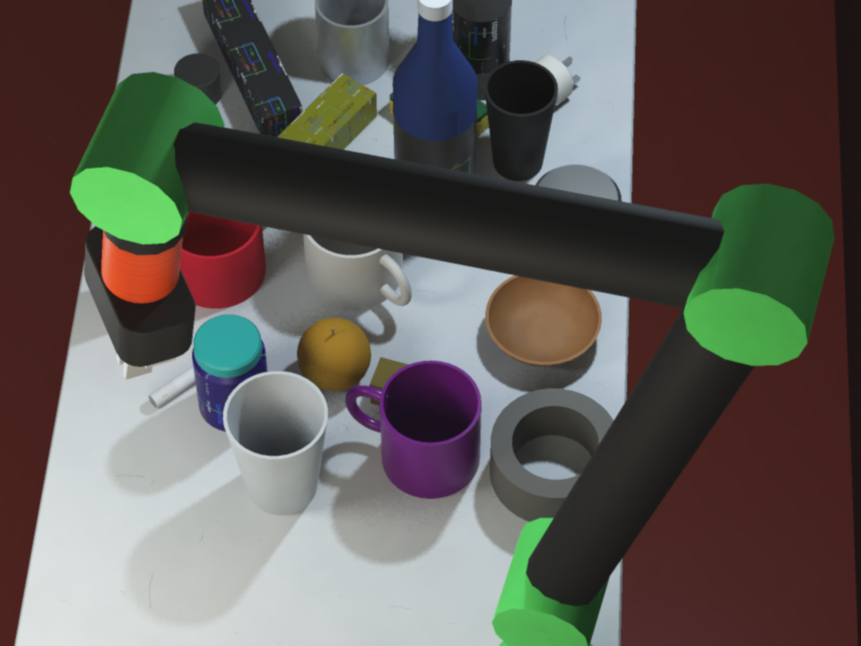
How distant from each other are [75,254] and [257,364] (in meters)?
1.048

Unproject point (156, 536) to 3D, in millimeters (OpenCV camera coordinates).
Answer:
(-239, 186, 2173)

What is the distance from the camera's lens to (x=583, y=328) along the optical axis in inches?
90.12

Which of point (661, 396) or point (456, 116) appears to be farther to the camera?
point (456, 116)

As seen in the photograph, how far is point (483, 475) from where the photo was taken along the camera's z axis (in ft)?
7.245

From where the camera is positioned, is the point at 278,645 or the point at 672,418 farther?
the point at 278,645

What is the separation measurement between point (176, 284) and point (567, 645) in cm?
42.7

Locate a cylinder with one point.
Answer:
(201, 74)

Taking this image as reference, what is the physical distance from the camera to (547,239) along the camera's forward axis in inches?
60.75

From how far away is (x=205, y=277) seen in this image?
2.274 m

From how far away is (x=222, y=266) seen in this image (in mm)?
2262

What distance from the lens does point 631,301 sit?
3.126m

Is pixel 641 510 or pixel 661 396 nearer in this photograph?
pixel 661 396

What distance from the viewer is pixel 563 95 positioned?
2.433m

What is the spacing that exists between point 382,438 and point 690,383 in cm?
60.5

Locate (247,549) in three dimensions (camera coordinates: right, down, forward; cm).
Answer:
(-15.9, 19.7, 216.6)

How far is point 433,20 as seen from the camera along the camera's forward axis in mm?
2137

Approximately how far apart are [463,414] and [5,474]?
3.086 ft

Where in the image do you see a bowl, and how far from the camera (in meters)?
(543, 320), 2.300 meters
